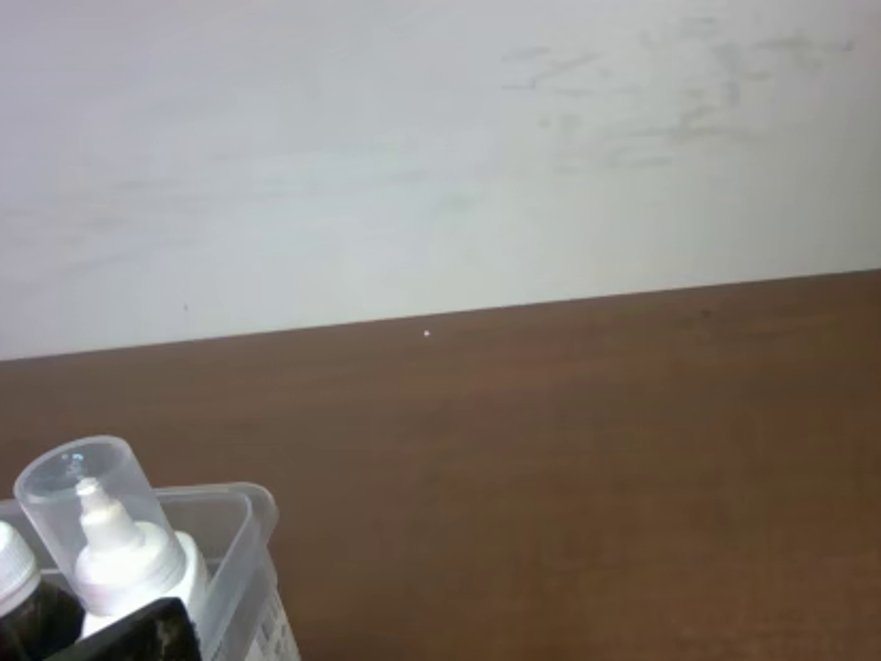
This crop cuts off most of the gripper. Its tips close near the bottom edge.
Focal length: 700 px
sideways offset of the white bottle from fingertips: 12 cm left.
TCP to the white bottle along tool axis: 10 cm.
